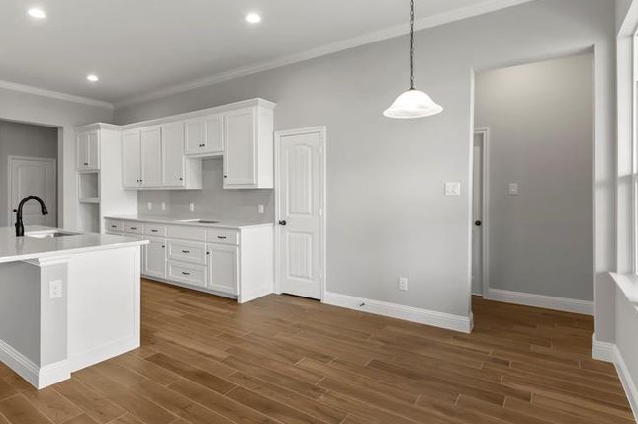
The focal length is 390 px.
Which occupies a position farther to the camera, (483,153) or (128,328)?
(483,153)

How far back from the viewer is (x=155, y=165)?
18.6 ft

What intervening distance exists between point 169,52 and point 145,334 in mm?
3144

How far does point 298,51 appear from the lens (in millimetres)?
4470

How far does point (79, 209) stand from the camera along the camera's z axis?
6.29 metres

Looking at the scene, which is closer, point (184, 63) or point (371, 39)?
point (371, 39)

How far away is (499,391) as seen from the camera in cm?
270

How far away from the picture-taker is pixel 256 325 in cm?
375

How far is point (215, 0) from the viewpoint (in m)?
3.17

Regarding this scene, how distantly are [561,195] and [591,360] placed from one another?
1.89 metres

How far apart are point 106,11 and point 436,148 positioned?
3.30m

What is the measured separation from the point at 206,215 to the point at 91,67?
2.50 meters

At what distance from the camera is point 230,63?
482 centimetres

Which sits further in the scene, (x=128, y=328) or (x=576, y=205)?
(x=576, y=205)

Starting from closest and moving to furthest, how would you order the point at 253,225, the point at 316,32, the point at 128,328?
the point at 128,328 < the point at 316,32 < the point at 253,225

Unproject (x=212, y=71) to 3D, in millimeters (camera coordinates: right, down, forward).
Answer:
(-1486, -1941, 5140)

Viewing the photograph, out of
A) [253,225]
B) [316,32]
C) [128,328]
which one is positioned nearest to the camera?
[128,328]

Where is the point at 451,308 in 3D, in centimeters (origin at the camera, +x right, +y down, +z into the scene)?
(120, 89, 381)

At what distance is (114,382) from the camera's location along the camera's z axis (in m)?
2.54

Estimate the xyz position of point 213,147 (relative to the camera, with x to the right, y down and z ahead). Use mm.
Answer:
(-1420, -858, 5003)

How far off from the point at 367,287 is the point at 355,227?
25.1 inches

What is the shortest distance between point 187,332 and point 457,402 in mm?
2247

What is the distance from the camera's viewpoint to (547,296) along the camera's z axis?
181 inches
